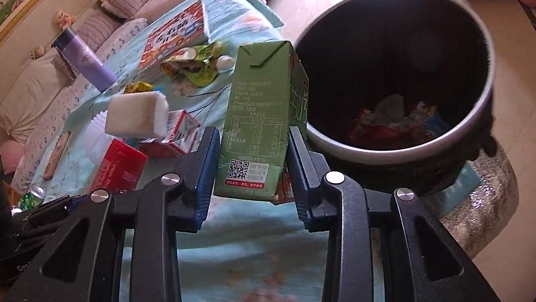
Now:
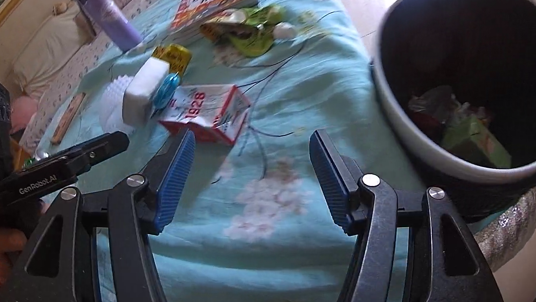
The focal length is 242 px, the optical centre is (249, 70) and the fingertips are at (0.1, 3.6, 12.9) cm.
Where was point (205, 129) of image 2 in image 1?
[166, 146]
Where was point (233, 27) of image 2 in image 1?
[186, 64]
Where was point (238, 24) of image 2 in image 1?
[190, 60]
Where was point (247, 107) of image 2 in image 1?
[197, 127]
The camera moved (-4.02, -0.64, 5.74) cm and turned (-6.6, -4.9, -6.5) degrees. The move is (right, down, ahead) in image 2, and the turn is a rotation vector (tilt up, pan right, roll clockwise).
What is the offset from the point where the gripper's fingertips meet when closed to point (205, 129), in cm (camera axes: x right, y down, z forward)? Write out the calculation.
Match in image 1: (166, 146)
Lens distortion: too large to triangulate
Estimated depth ≈ 19.9 cm
Right of the camera ≈ -3.7 cm
Down from the camera ≈ 5.0 cm
From the fingertips = (right, down, depth) − fingertips = (-3.7, 5.0, 19.9) − (0.1, 3.6, 12.9) = (-3.8, 1.4, 7.0) cm
Would the fingertips close on that exact spot? no
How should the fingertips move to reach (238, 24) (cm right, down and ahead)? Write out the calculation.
Match in image 1: (190, 60)
Lens distortion: too large to triangulate
Estimated depth ≈ 29.7 cm
Right of the camera = (x − centre x) × depth / focal length = (238 − 249) × 29.7 / 242 = -1.3 cm
Down from the camera = (y − centre y) × depth / focal length = (24 − 70) × 29.7 / 242 = -5.6 cm
From the fingertips = (right, down, depth) − fingertips = (-1.3, -5.6, 29.7) − (0.1, 3.6, 12.9) = (-1.4, -9.2, 16.8) cm
Would the fingertips close on that exact spot? no
